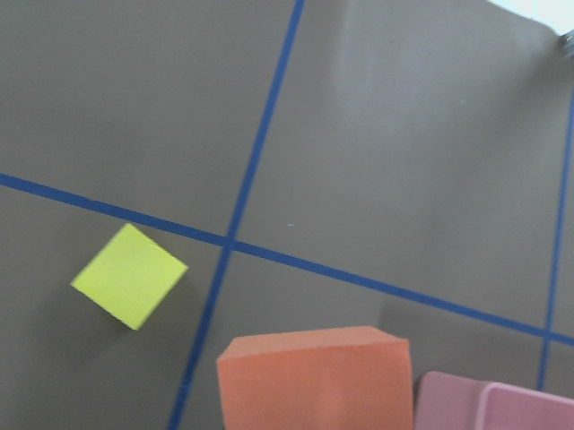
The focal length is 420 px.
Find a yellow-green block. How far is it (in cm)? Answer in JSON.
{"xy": [132, 273], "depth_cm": 32.0}
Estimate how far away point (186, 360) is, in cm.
38.5
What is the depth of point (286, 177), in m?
0.438
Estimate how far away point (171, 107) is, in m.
0.416
